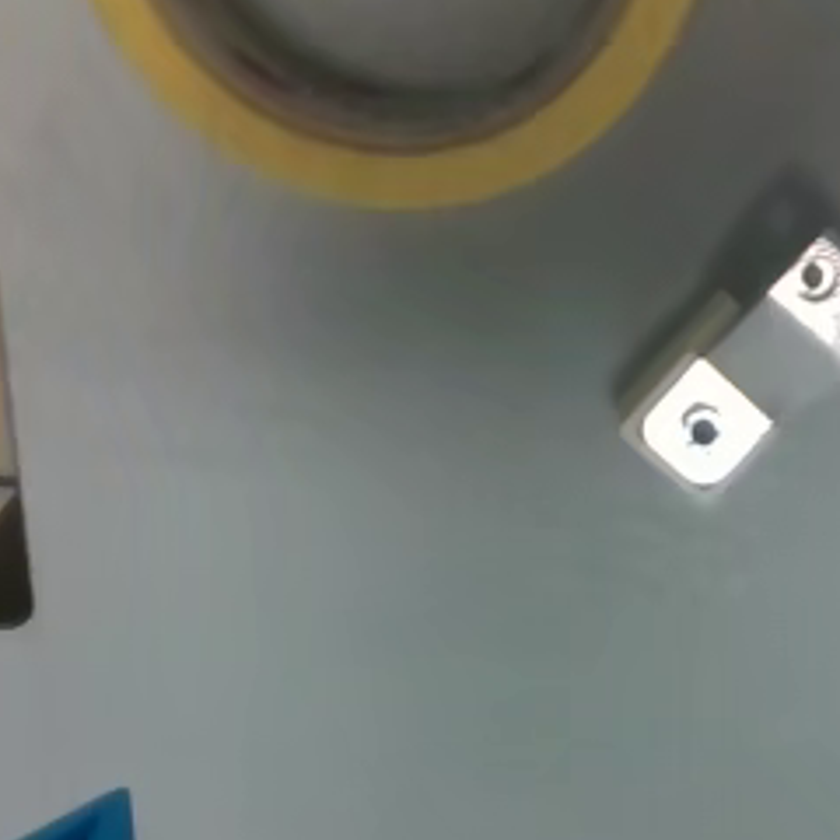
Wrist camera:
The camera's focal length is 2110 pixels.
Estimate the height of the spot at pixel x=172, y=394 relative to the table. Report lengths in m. Around 0.000 meters.
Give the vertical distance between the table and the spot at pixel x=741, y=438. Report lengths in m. Around 0.021 meters.
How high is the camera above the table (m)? Around 0.387 meters.
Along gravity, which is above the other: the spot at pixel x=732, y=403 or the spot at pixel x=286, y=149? The spot at pixel x=286, y=149.
